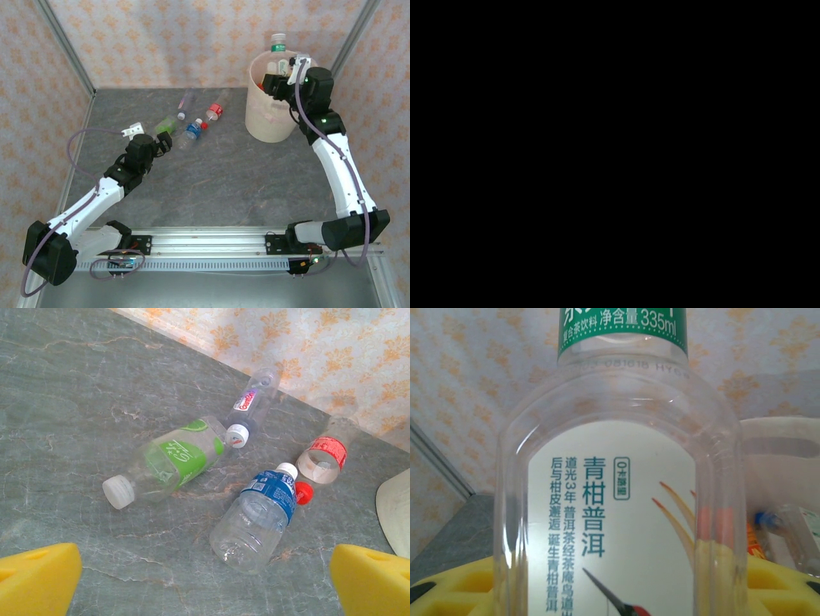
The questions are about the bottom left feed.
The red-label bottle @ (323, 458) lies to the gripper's right.
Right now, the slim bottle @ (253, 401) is 319 mm from the gripper tips.
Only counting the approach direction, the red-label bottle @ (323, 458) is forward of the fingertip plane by 273 mm.
